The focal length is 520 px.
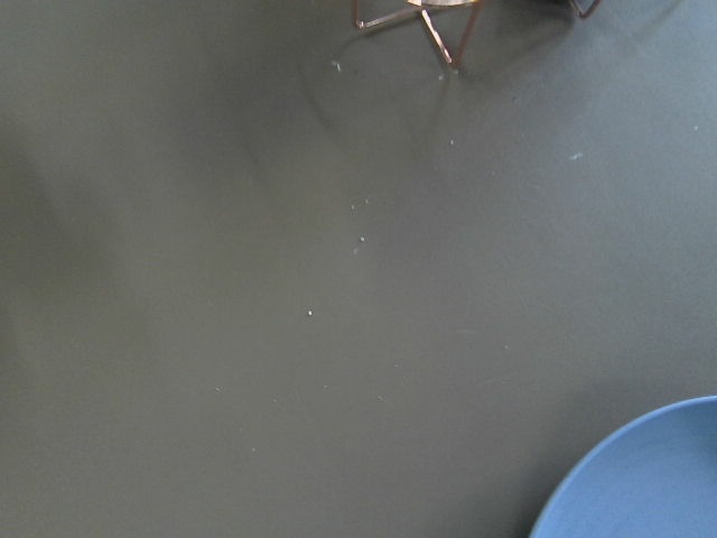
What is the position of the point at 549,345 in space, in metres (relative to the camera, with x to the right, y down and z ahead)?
(0.084, 0.032, 0.229)

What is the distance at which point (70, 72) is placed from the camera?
0.234 metres

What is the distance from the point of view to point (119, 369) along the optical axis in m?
0.214

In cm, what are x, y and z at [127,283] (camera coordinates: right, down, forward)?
(-9.8, 0.5, 22.0)

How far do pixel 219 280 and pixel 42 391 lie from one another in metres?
0.083

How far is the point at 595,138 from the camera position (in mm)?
248

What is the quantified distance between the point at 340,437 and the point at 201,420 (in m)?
0.057

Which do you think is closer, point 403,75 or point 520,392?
point 520,392

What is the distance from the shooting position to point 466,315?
22.8cm

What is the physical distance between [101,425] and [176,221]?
89 millimetres

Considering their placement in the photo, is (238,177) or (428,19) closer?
(238,177)

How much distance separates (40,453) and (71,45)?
7.01 inches

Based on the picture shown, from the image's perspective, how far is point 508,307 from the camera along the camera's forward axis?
0.230 metres

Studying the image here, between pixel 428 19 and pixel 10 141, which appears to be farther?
pixel 428 19

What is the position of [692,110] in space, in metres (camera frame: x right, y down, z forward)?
(0.163, -0.079, 0.254)

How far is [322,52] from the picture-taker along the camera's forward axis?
245 mm

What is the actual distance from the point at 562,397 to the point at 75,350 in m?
0.206

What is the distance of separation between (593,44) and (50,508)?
1.039 ft

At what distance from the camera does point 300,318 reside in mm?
223

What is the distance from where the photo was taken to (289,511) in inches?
8.23

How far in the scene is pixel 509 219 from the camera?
0.779 feet
